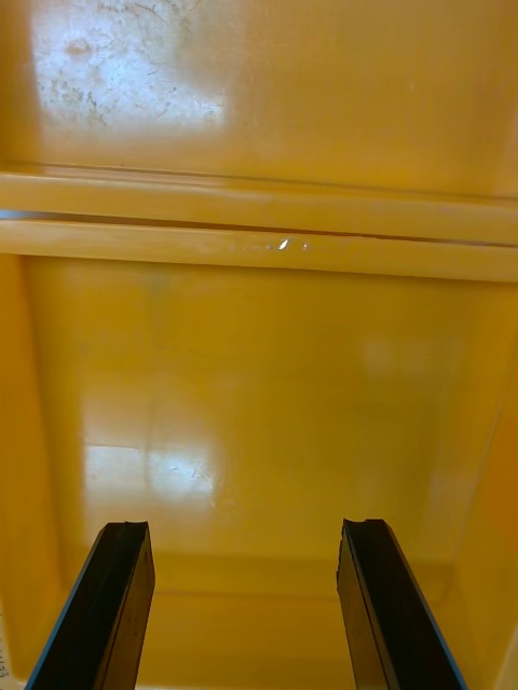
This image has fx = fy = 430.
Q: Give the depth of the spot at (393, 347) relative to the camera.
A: 10.3 inches.
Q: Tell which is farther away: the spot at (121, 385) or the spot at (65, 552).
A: The spot at (65, 552).
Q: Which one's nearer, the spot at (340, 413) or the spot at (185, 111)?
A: The spot at (185, 111).
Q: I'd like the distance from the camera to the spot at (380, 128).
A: 8.8 inches.
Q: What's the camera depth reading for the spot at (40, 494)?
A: 11.3 inches.
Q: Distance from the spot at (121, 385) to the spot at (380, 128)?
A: 8.4 inches.
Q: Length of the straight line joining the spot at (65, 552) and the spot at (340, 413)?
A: 9.1 inches.
